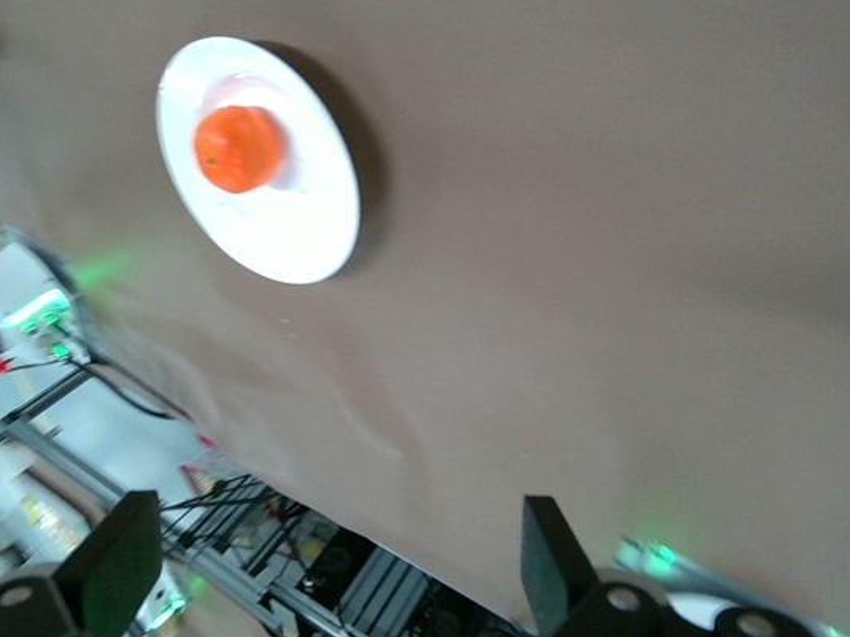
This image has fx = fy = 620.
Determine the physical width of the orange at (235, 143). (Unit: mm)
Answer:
Around 72 millimeters across.
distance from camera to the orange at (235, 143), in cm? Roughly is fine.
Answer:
The camera is 49 centimeters from the orange at (235, 143).
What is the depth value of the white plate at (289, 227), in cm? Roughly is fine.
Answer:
Close to 57 centimeters.
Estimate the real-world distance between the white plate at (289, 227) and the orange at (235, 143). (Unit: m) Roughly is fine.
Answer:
Looks like 0.10 meters.
